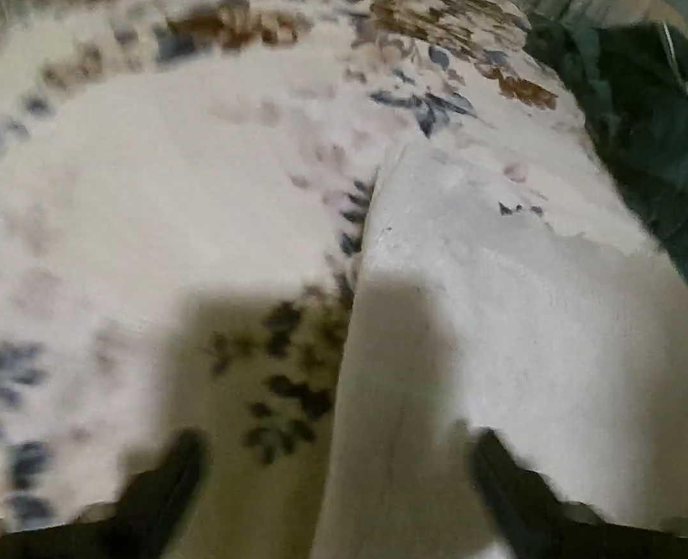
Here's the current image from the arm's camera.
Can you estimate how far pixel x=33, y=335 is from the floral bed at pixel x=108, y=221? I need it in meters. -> 0.068
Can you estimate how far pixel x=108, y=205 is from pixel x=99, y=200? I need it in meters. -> 0.008
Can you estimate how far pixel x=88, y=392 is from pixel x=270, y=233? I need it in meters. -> 0.113
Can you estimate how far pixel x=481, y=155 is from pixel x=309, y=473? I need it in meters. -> 0.258
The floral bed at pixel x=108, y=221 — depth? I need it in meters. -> 0.172
